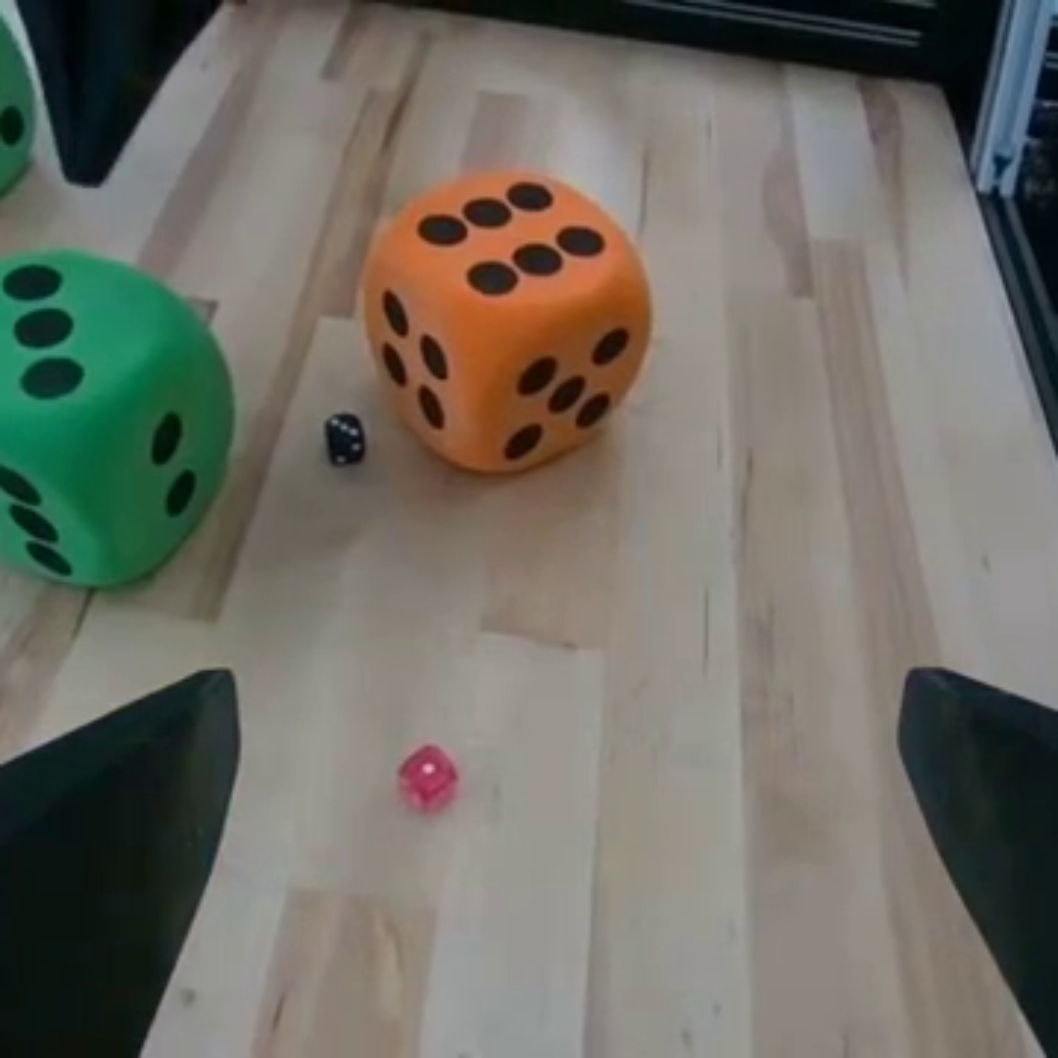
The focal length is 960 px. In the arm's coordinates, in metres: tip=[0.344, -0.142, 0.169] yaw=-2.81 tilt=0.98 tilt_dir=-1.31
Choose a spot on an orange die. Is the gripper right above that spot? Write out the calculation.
Orange die: pixel (504, 274)
Where the gripper would land: (460, 1001)
Gap right in the picture ≈ 0.004 m
Gap up in the picture ≈ 0.202 m
Picture right, in the arm's axes = (cos(yaw), sin(yaw)) = (cos(-2.81), sin(-2.81)) = (-0.946, -0.326)
Picture up, in the arm's axes = (-sin(yaw), cos(yaw)) = (0.326, -0.946)
Move = gap right × picture right + gap up × picture up = 0.004 × (-0.946, -0.326) + 0.202 × (0.326, -0.946) = (0.062, -0.192) m
Goal = tip + move = (0.344, -0.142) + (0.062, -0.192) = (0.406, -0.334) m
Length of the move = √(0.062² + (-0.192)²) = 0.202 m
Lined up (within 0.02 m)? 0.202 ≥ 0.02, so no
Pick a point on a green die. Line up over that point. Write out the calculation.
Green die: pixel (54, 380)
Where the gripper would land: (460, 1001)
Gap right in the picture ≈ -0.122 m
Gap up in the picture ≈ 0.139 m
Picture right, in the arm's axes = (cos(yaw), sin(yaw)) = (cos(-2.81), sin(-2.81)) = (-0.946, -0.326)
Picture up, in the arm's axes = (-sin(yaw), cos(yaw)) = (0.326, -0.946)
Move = gap right × picture right + gap up × picture up = -0.122 × (-0.946, -0.326) + 0.139 × (0.326, -0.946) = (0.161, -0.092) m
Goal = tip + move = (0.344, -0.142) + (0.161, -0.092) = (0.505, -0.234) m
Length of the move = √(0.161² + (-0.092)²) = 0.185 m
Lined up before moving (within 0.02 m)? 0.185 ≥ 0.02, so no
